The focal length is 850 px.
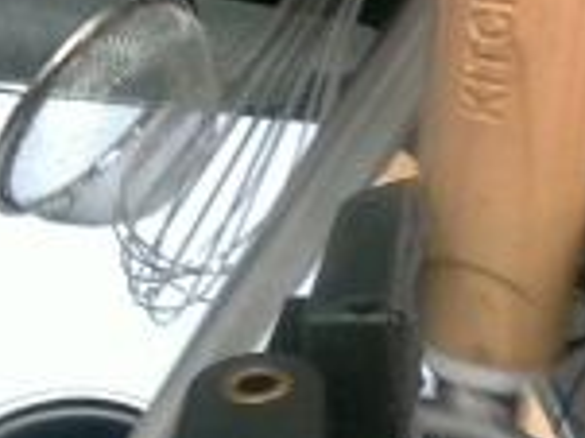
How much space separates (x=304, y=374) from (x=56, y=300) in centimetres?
38.9

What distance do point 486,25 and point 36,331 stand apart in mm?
372

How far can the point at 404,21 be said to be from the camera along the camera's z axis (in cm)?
17.5

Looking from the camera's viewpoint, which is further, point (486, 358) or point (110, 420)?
point (110, 420)

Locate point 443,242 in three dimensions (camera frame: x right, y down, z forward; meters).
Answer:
(0.018, 0.003, 0.099)

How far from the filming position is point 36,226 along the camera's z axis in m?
0.467

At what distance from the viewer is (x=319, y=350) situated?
0.247ft

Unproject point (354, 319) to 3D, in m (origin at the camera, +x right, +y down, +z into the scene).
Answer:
(0.006, 0.009, 0.074)

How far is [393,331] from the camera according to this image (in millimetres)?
74

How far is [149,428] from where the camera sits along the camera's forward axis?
0.295 meters

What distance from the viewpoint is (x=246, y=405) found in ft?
0.227

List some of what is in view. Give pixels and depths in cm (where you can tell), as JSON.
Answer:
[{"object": "handle", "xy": [524, 44], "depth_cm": 9.0}, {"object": "small mesh strainer", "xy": [94, 129]}]

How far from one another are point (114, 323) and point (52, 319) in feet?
0.097

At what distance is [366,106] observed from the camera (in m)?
0.185

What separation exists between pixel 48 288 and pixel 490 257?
0.378 metres

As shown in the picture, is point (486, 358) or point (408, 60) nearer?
point (486, 358)

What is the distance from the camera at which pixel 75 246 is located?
467 mm
